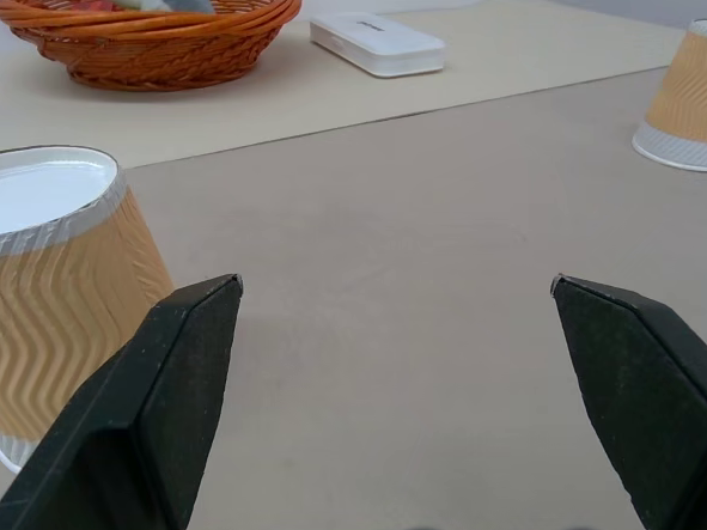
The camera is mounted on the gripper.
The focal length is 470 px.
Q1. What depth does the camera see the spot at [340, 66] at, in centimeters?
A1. Approximately 51.0 cm

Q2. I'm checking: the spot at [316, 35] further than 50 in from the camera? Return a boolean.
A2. False

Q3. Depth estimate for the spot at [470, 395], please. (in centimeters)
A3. Approximately 17.3 cm

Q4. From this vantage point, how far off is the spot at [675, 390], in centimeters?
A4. Approximately 6.4 cm

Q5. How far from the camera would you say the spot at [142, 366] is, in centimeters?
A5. Approximately 6.5 cm

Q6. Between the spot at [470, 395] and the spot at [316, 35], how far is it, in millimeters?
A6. Approximately 529 mm

